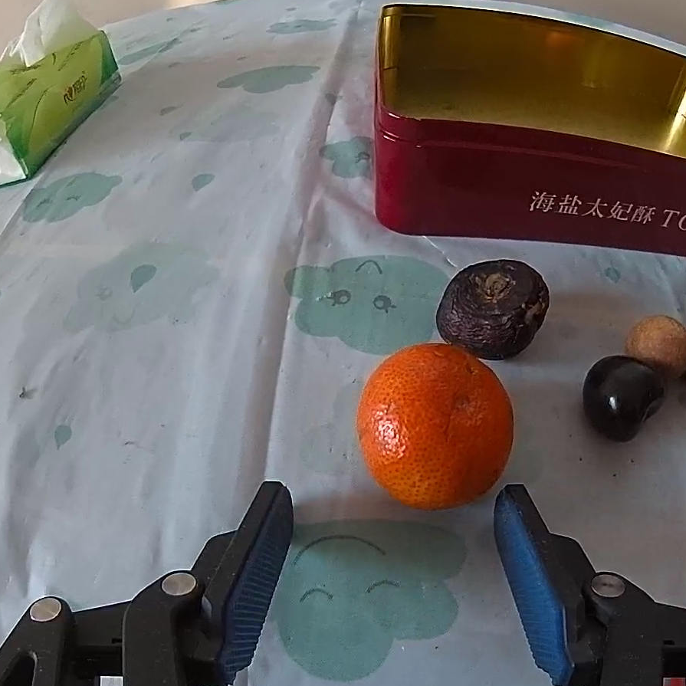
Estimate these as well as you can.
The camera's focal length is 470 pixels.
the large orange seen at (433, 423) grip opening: 4 centimetres
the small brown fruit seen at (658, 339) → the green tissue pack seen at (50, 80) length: 37 centimetres
